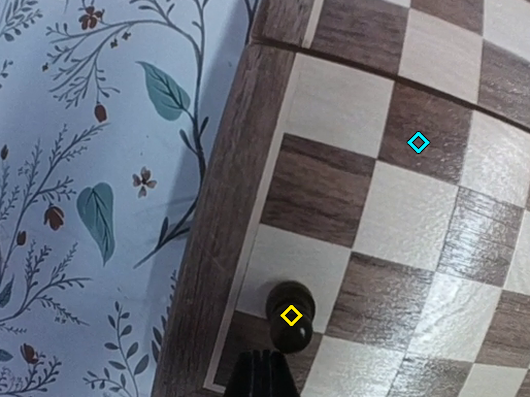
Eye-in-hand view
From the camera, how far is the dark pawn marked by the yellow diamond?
I'd say 91mm.
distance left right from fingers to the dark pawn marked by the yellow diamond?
Maybe 8mm right.
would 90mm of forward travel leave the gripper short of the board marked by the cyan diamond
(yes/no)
No.
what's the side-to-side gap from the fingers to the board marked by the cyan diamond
Maybe 51mm right.
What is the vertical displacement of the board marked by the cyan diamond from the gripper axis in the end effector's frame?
Approximately 55mm up.
